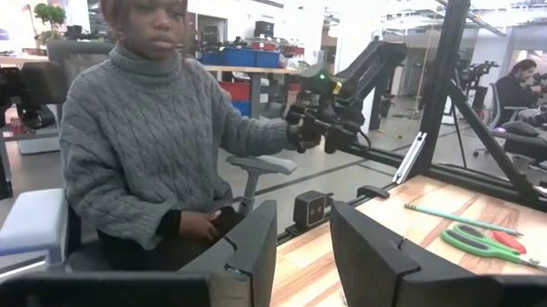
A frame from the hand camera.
the surface at 390,264 depth value: 6 cm
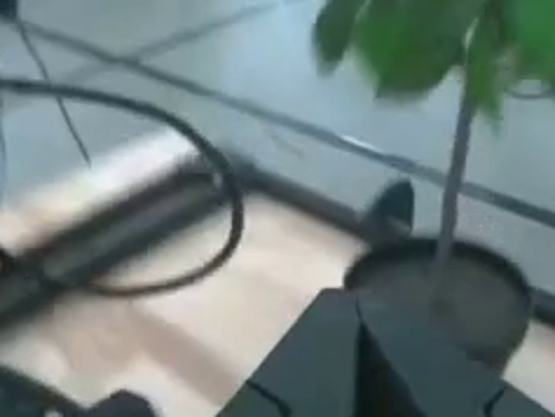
the surface at 525,36 depth value: 26 cm
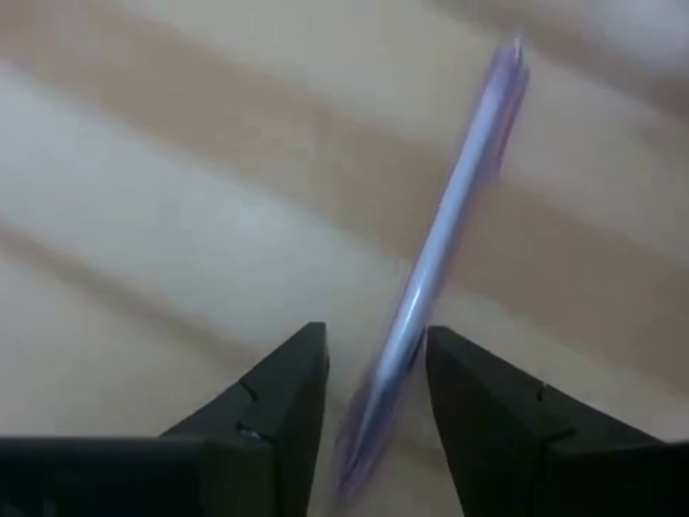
the surface at 543,351 depth value: 10 cm
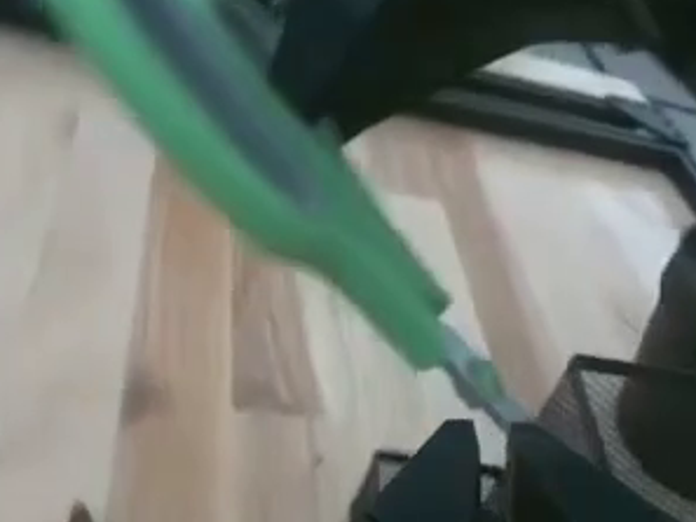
the surface at 551,366 depth value: 40 cm
